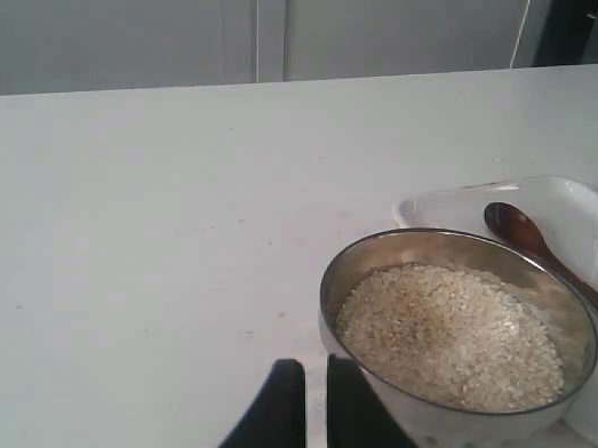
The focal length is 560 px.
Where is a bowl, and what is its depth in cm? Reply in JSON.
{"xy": [437, 425], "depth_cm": 29.5}
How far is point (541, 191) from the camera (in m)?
0.564
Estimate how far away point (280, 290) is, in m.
0.435
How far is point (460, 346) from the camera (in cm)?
37.1
